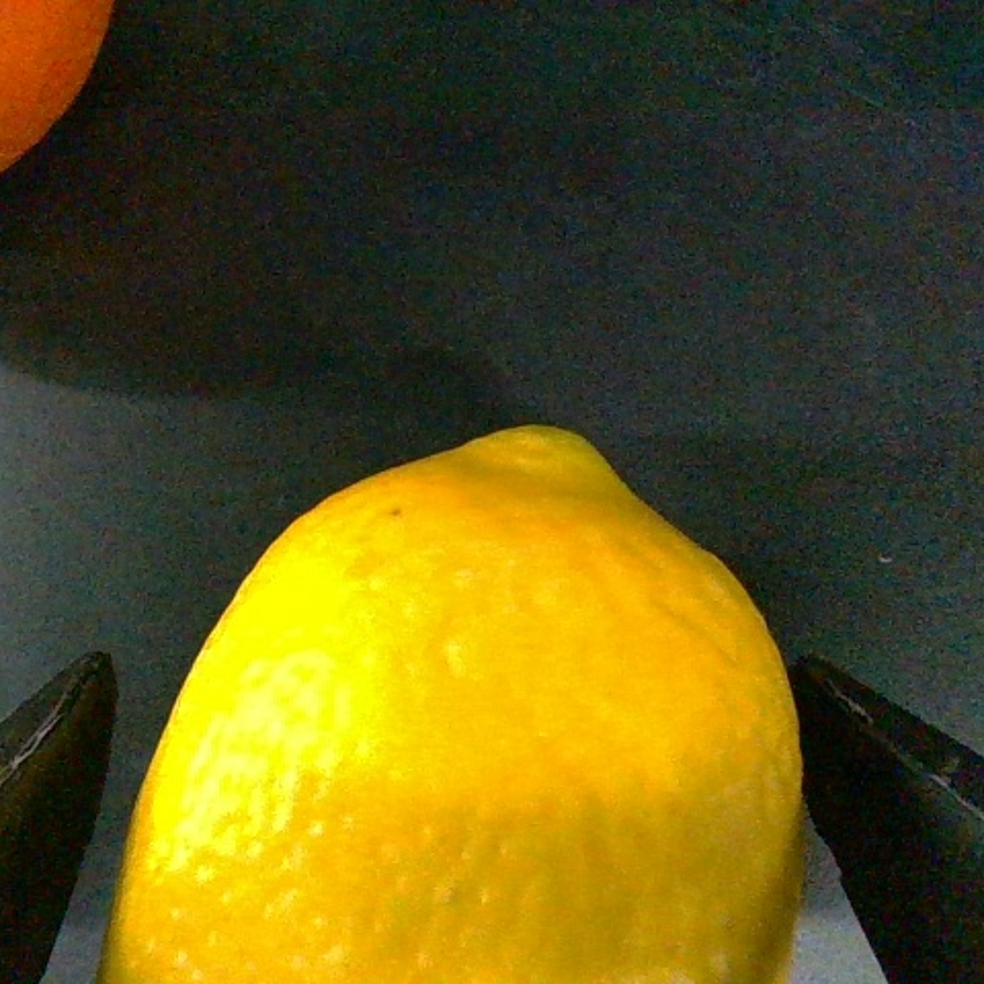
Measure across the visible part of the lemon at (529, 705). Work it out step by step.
Physical size ≈ 5.8 cm
Edge pixels: (175, 705), (794, 705)
Apparent size = 794 - 175 = 619 px
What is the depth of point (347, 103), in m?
0.126
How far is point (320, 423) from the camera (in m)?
0.122
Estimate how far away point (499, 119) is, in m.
0.125
